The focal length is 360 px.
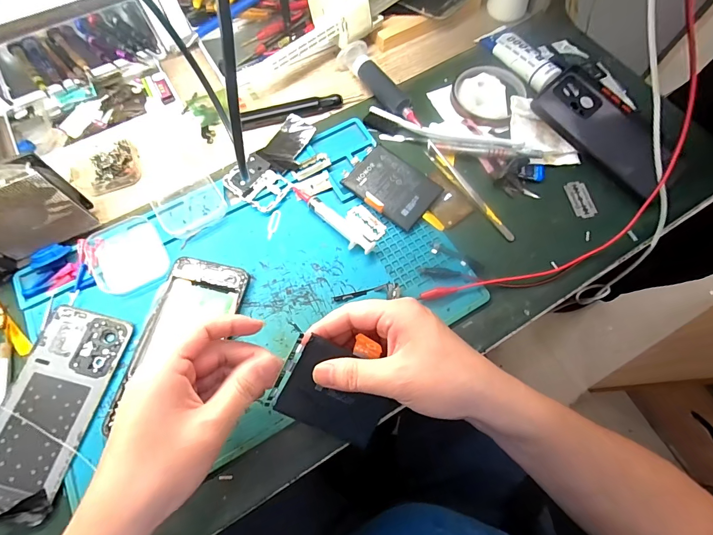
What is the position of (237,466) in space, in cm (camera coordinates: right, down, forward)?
(-9.6, 16.0, 29.1)

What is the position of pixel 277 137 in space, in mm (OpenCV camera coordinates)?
(-87, -142, 398)

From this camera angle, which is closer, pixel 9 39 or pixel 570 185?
pixel 570 185

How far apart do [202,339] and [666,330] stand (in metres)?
1.253

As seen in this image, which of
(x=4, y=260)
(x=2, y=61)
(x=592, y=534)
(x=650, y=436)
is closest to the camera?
(x=592, y=534)

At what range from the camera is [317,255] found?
13.97 inches

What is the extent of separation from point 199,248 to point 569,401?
1.144 m

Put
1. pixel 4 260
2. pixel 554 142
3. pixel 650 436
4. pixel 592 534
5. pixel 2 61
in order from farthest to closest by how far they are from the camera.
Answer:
pixel 650 436 > pixel 2 61 > pixel 554 142 > pixel 4 260 > pixel 592 534

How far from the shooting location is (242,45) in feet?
1.486

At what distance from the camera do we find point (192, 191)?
0.377m

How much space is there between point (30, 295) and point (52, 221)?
0.235ft

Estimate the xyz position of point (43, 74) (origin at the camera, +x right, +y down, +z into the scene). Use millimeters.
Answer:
(-363, -224, 420)

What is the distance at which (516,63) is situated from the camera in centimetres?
42.6

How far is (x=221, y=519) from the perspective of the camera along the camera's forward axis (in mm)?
278

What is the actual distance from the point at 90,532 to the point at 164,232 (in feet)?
0.807

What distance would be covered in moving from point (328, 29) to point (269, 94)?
0.326 ft

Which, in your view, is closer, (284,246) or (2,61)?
(284,246)

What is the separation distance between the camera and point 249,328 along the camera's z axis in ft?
0.879

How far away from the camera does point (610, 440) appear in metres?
0.258

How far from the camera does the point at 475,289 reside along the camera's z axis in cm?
33.8

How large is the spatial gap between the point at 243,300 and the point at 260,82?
0.274 m

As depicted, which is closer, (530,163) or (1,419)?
(1,419)

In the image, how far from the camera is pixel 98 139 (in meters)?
0.408
